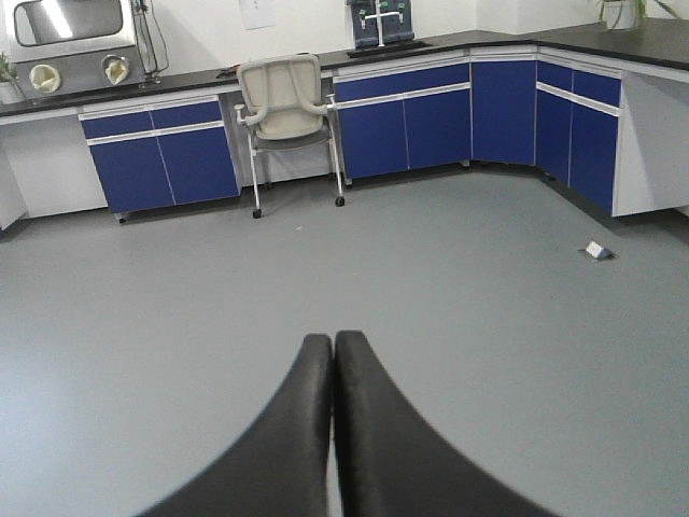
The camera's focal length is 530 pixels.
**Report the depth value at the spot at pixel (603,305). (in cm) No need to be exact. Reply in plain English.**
Looking through the camera, the spot at pixel (603,305) is about 180 centimeters away.

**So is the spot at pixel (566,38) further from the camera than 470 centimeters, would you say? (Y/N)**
N

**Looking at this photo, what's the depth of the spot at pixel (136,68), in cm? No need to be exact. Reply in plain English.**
The range from the camera to the spot at pixel (136,68) is 299 centimeters.

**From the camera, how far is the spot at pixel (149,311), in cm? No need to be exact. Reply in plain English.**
Relative to the camera, the spot at pixel (149,311) sits at a depth of 218 centimeters.

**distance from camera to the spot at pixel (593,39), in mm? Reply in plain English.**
The camera sees the spot at pixel (593,39) at a depth of 2361 millimeters.

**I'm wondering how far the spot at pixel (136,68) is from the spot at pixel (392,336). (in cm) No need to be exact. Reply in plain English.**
The estimated distance from the spot at pixel (136,68) to the spot at pixel (392,336) is 218 centimeters.

